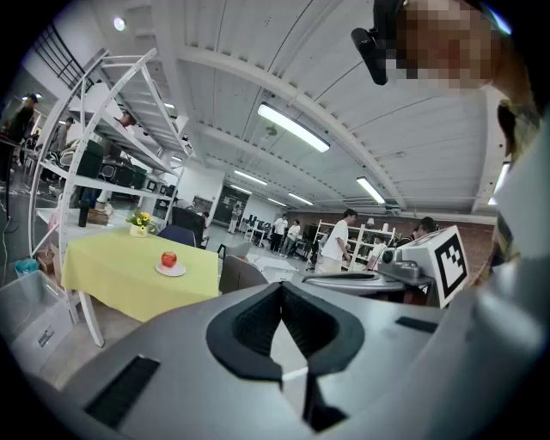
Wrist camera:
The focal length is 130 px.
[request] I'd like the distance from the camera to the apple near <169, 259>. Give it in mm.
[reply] 516
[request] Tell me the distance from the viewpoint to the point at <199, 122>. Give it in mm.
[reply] 2476
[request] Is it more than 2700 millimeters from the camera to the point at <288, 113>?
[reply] No.
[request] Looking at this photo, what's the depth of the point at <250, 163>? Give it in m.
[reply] 4.087
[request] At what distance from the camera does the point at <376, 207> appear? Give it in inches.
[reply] 130.7
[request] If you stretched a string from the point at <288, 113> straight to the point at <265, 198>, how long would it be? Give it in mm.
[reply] 3919
